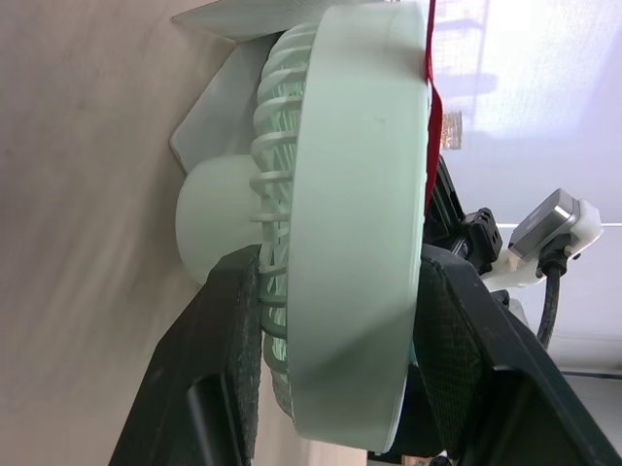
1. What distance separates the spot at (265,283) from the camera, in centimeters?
It's about 8.0 cm away.
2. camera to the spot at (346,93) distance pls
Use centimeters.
Its depth is about 7.7 cm.
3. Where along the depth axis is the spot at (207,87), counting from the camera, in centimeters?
Approximately 18.6 cm.
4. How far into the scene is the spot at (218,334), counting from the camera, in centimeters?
It's roughly 6.2 cm from the lens.
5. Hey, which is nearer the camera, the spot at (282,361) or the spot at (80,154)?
Going with the spot at (282,361).
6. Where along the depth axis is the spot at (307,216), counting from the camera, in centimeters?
The depth is 7.4 cm.
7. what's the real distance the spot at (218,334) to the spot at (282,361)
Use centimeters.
About 2.6 cm.
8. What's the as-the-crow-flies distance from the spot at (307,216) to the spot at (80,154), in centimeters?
About 8.7 cm apart.
